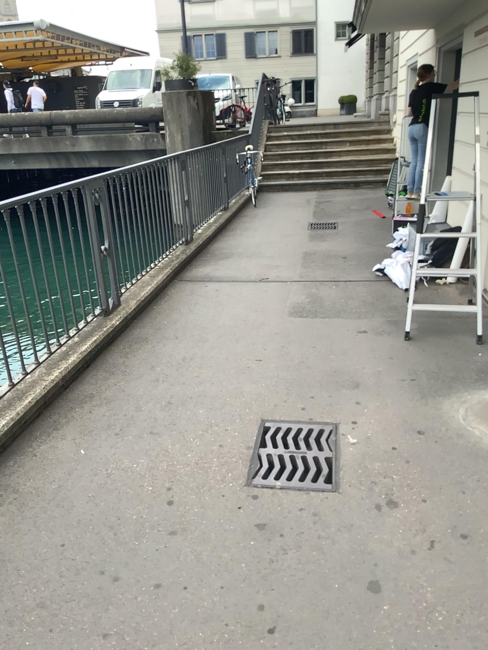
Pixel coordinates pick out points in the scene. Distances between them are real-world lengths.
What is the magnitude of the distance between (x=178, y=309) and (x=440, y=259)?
2079 mm

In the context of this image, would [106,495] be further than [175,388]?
No

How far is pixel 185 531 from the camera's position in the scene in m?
2.11

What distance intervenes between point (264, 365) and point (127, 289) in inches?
65.5

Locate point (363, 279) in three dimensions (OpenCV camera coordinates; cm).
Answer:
(112, -36, 498)

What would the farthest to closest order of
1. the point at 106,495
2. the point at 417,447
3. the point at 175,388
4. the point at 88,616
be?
the point at 175,388
the point at 417,447
the point at 106,495
the point at 88,616

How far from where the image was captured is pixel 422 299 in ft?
13.5

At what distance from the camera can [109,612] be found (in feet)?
5.80

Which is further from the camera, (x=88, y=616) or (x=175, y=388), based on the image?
(x=175, y=388)

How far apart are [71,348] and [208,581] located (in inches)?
78.2

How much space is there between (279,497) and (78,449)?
1.04 meters

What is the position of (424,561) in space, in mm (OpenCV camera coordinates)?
(642, 861, 1902)

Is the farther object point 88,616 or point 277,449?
point 277,449

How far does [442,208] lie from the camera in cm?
369

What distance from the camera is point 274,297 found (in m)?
4.66

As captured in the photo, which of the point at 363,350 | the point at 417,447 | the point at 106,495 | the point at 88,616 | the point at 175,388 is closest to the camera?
the point at 88,616

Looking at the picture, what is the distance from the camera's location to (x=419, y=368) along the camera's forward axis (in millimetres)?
3305

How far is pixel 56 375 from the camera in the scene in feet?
10.3

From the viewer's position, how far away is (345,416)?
2.85 meters

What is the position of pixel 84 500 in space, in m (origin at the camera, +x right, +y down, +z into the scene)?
(-0.68, 0.78, 2.30)

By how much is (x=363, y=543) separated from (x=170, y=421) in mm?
1236

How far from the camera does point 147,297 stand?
4816 mm

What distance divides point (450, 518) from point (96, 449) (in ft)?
5.33
